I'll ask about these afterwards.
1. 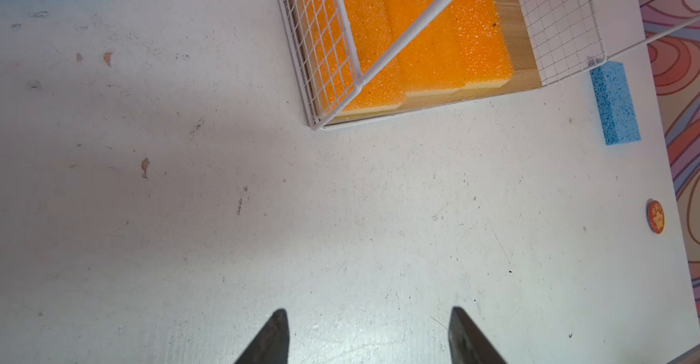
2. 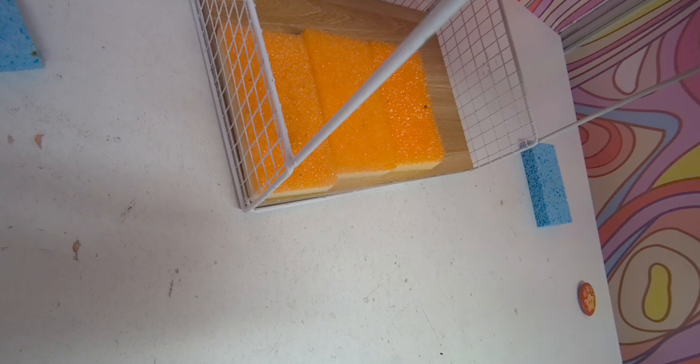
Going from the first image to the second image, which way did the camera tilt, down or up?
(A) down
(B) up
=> (B) up
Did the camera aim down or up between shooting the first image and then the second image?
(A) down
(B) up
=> (B) up
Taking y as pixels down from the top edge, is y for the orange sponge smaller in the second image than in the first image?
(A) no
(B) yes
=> (A) no
